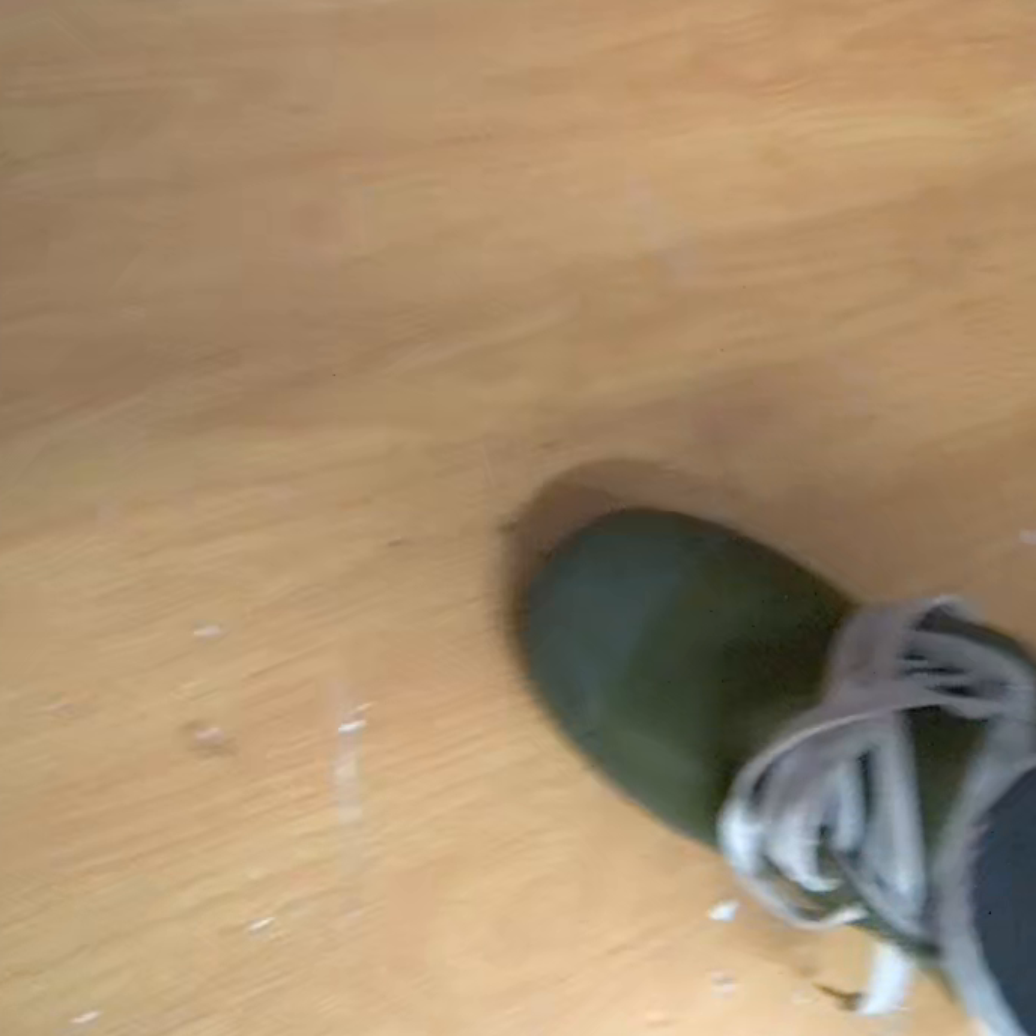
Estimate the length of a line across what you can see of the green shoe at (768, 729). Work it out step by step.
Actual size ~ 9.3 cm
Endpoints: (677, 829), (884, 605)
Size in the image = sqrt((884 - 677)**2 + (829 - 605)**2) = 305 px
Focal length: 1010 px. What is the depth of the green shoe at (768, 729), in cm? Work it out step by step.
Distance = focal length * actual size / size in the image = 1010 * 9.3 / 305 = 30.8 cm
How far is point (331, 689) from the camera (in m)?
0.335
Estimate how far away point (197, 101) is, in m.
0.374
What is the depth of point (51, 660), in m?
0.310
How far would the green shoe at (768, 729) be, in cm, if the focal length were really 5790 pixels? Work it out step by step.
Distance = focal length * actual size / size in the image = 5790 * 9.3 / 305 = 176.5 cm
